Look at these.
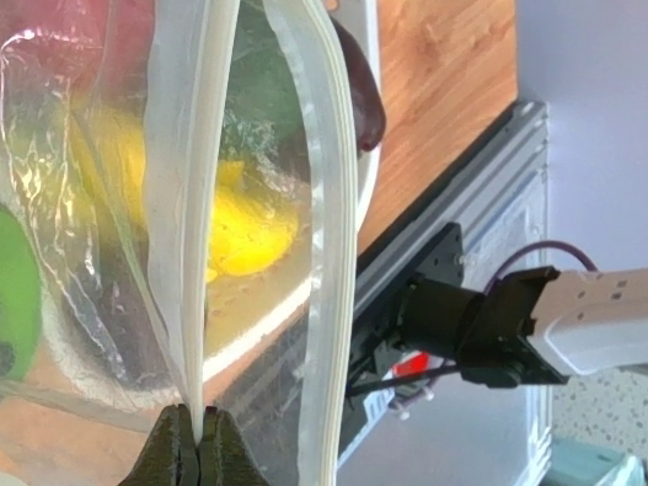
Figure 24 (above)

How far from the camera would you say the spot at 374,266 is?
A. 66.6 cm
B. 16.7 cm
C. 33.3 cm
A.
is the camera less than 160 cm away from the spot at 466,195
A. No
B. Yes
B.
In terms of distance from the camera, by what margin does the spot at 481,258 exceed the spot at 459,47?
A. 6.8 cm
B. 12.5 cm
B.
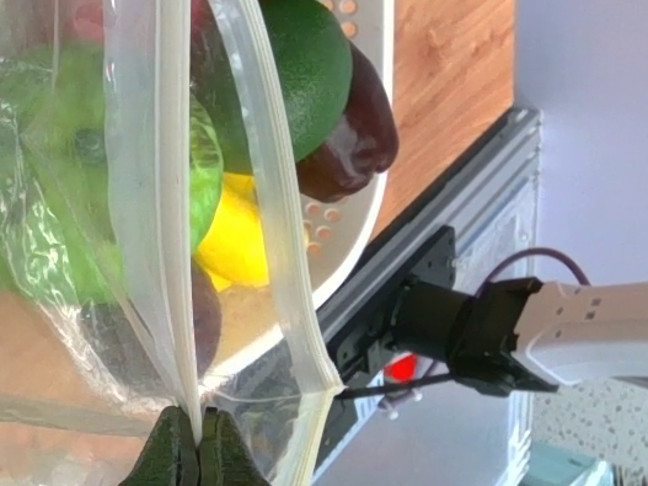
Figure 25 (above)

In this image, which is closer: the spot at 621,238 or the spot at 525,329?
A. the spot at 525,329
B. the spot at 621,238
A.
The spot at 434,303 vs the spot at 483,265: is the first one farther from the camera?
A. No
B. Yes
A.
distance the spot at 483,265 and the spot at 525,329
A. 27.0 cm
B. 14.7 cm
A.
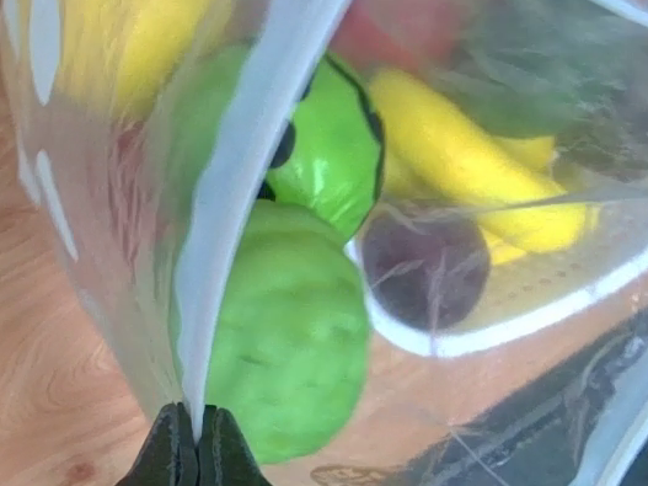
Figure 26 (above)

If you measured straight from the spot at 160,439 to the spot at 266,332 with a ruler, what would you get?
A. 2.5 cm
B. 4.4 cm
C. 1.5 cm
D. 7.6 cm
D.
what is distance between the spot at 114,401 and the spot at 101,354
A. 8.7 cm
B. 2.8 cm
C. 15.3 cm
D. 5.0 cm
B.
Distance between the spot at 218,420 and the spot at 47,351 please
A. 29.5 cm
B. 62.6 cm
A.
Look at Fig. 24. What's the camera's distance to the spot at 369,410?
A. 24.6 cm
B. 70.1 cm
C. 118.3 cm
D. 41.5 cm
B.
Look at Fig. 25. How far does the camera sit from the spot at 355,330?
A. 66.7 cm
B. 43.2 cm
A.
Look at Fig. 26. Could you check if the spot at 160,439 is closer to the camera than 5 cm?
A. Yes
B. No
B.
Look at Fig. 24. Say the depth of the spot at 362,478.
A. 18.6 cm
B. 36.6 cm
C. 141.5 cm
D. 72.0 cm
D.
